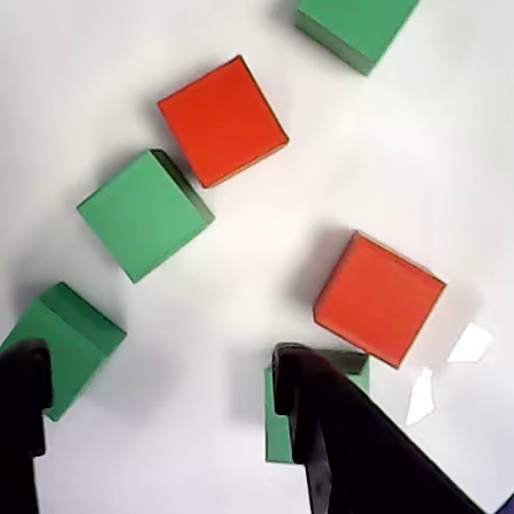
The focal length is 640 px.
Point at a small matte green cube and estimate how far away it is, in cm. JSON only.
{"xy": [81, 336], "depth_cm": 15.1}
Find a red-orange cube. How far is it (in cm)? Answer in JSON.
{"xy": [221, 120], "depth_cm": 14.1}
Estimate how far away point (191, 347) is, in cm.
16.7
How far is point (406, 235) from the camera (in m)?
0.159
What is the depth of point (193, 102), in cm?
14.1
